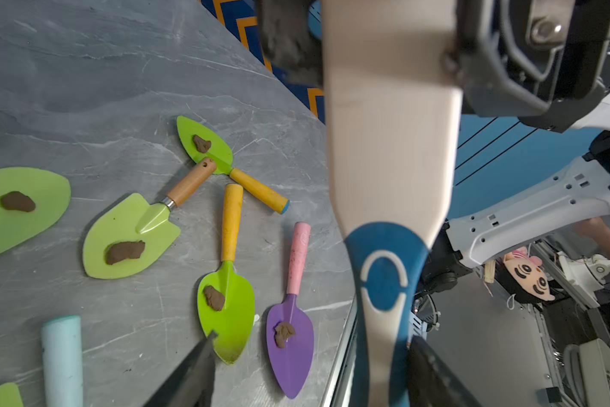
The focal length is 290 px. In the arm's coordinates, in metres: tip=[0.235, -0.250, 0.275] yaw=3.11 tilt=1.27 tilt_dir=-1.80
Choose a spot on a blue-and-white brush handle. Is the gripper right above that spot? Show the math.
Blue-and-white brush handle: at (387, 203)
Going straight down, the gripper lands at: (313, 352)
Offset right in the picture ~ -0.009 m (measured in the arm's xy plane; from this camera angle, the point appears right of the landing spot)
Offset up in the picture ~ 0.022 m
Picture right, in the arm's axes = (cos(yaw), sin(yaw)) = (cos(3.11), sin(3.11)) = (-1.000, 0.032)
Picture up, in the arm's axes = (-sin(yaw), cos(yaw)) = (-0.032, -1.000)
Move = offset right * picture right + offset up * picture up = -0.009 * (-1.000, 0.032) + 0.022 * (-0.032, -1.000) = (0.008, -0.022) m
Goal = tip + move = (0.235, -0.250) + (0.008, -0.022) = (0.243, -0.272) m
Length of the move = sqrt(0.008**2 + (-0.022)**2) = 0.023 m
Lined up (within 0.02 m)? 0.023 >= 0.02, so no
